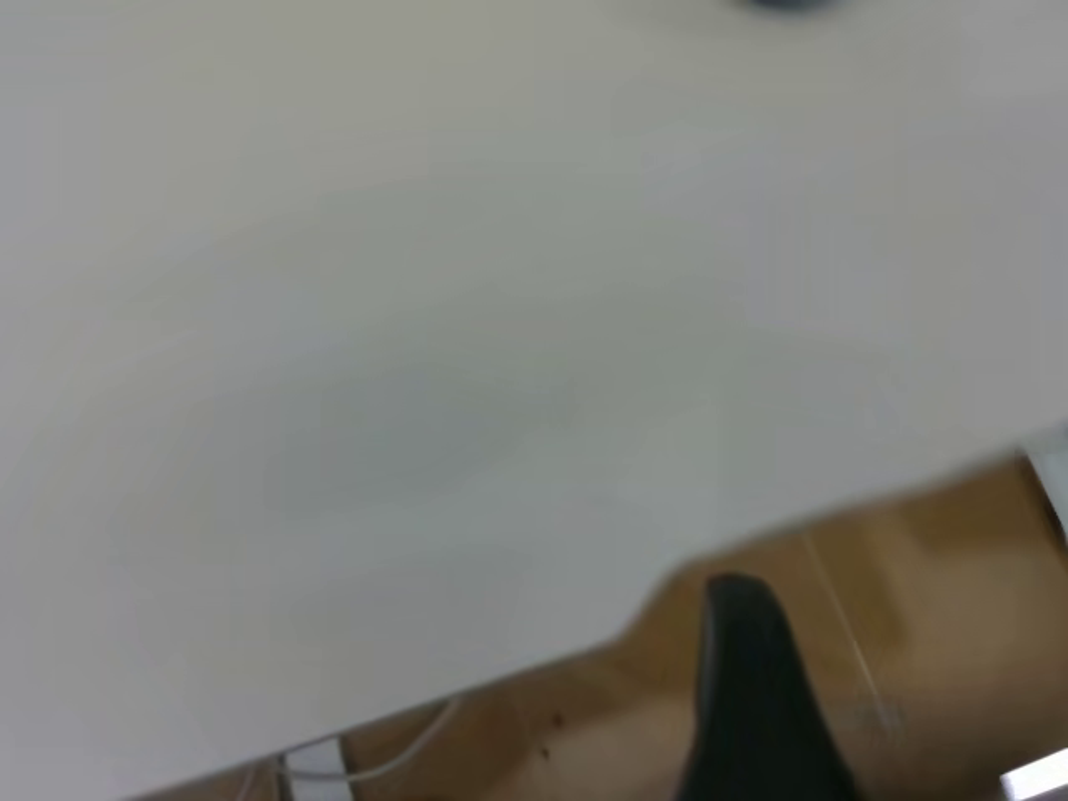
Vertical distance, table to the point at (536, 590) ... 0.0 cm.
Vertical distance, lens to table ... 44.7 cm.
